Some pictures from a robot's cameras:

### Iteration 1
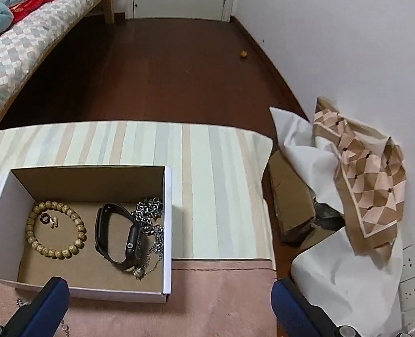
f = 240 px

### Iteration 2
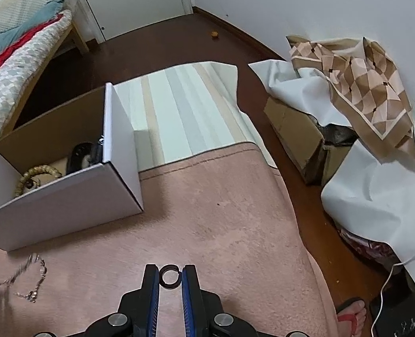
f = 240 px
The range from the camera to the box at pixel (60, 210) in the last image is 17.5cm.
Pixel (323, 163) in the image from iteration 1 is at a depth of 68.8cm.
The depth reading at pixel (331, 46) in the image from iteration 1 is 83.1cm.
